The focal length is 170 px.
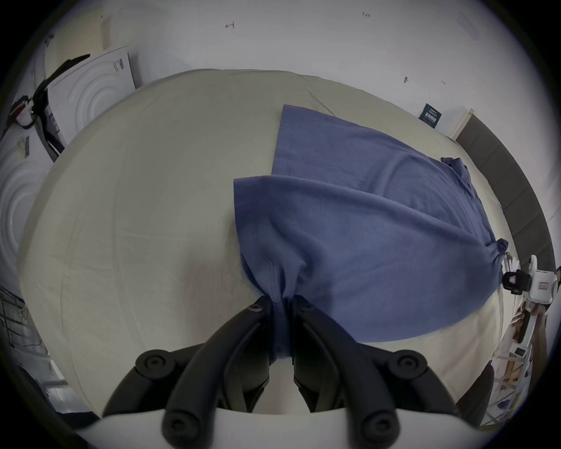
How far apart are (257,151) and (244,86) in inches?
12.47

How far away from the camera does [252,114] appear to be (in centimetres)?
24.3

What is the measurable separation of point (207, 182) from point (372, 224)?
192mm

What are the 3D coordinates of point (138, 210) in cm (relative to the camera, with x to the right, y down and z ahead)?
(-15.4, -1.6, 13.6)

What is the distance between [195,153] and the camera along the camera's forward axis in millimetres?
183

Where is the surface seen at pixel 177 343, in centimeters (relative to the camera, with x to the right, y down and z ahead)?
(-8.2, 9.4, 9.3)

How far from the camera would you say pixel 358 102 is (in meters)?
0.39

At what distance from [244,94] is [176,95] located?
0.21 m

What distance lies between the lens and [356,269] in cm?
16.1

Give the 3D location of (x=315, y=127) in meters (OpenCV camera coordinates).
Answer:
(0.057, -0.160, 0.236)

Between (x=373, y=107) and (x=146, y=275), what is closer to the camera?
(x=146, y=275)

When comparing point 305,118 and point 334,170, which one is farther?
point 305,118

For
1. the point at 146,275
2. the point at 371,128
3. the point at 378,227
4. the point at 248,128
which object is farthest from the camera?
the point at 371,128

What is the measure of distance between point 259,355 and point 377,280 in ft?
0.49

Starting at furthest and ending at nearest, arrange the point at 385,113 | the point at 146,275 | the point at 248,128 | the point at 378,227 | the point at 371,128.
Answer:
1. the point at 385,113
2. the point at 371,128
3. the point at 248,128
4. the point at 378,227
5. the point at 146,275

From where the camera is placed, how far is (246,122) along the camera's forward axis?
0.23 meters

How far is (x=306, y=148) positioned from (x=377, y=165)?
0.362 ft

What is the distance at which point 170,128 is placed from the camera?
0.21m

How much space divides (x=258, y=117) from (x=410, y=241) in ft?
0.97

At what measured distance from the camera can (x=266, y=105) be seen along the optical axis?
0.27 m

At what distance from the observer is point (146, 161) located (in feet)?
0.56

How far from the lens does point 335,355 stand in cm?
4.9

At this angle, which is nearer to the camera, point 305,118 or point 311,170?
point 311,170
